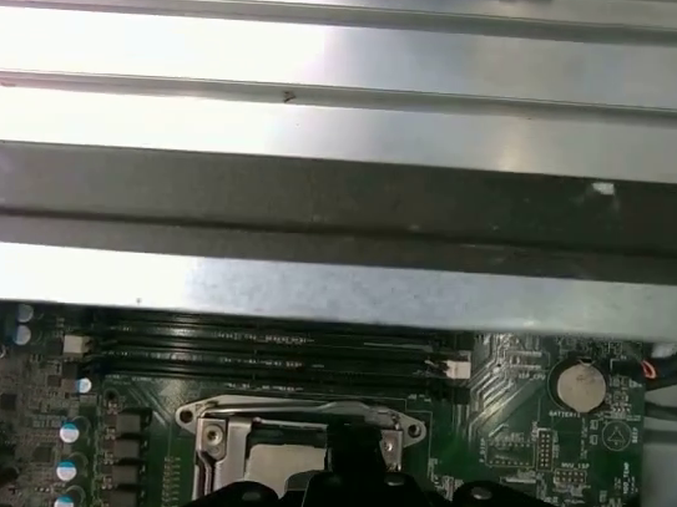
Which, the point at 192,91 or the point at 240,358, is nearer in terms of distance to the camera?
the point at 240,358

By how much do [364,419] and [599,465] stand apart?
0.328 feet

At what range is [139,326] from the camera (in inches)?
7.86

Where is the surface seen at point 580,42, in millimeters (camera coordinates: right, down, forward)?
(113, -99, 234)

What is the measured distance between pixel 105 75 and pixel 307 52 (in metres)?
0.09

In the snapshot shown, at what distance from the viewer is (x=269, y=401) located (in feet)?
0.66

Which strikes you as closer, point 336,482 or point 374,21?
point 336,482

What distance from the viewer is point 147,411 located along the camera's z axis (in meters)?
0.20

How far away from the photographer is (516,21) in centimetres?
23.4

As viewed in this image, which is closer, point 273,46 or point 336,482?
point 336,482

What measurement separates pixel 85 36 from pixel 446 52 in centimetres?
16.8

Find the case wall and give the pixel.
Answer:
(301, 192)

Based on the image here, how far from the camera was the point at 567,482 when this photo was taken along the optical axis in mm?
205

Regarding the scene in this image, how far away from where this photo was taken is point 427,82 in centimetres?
23.0

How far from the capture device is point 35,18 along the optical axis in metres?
0.22

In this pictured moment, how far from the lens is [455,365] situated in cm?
18.8

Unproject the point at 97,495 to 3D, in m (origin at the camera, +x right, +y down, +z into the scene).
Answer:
(-0.099, 0.099, 0.197)

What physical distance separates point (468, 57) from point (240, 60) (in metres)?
0.11
